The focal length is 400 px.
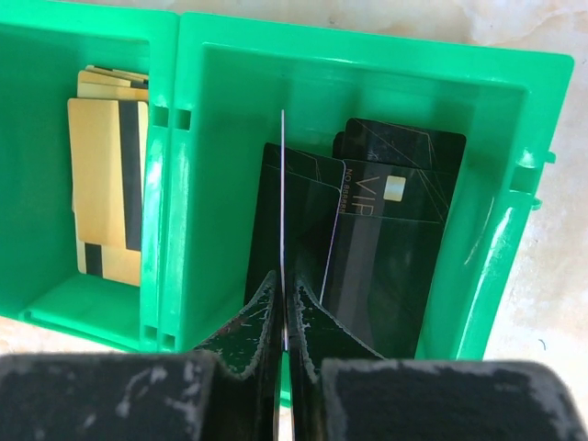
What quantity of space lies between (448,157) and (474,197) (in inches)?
1.26

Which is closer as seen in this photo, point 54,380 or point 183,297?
point 54,380

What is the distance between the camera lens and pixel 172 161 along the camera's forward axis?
14.2 cm

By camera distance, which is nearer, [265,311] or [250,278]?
[265,311]

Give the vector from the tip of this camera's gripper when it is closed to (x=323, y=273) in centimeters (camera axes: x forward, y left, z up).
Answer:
(4.4, -1.7, -0.4)

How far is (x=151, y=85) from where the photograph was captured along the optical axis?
138 millimetres

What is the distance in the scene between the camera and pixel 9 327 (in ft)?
0.995

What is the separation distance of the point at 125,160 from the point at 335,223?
4.91 inches

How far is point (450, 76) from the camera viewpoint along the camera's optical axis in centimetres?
11.3

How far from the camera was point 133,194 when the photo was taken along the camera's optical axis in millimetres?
226

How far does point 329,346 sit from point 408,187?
117 mm

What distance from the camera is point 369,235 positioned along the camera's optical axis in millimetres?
187

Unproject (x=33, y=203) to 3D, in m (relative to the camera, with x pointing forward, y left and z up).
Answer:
(0.219, 0.144, 0.009)

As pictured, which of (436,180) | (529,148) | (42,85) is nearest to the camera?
(529,148)

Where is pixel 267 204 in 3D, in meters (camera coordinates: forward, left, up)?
(0.204, 0.013, 0.008)

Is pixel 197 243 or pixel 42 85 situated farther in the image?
pixel 42 85

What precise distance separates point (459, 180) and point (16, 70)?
0.711 ft

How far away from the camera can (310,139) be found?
199mm

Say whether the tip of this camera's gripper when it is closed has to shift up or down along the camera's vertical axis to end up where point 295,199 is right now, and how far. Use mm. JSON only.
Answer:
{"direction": "up", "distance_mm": 31}

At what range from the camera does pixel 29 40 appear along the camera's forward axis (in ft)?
0.630

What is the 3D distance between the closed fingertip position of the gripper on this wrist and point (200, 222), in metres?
0.039

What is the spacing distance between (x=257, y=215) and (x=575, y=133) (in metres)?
0.153

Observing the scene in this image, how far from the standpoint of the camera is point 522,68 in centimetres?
10.8

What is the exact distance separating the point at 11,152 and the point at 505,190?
0.224 meters

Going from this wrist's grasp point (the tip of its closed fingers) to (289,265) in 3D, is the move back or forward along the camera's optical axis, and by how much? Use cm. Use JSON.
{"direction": "forward", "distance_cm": 4.6}

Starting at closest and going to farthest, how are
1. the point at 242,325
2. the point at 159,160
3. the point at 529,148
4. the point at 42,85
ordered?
1. the point at 242,325
2. the point at 529,148
3. the point at 159,160
4. the point at 42,85

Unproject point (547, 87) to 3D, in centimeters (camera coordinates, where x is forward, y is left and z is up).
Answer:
(10.8, -7.0, 3.6)
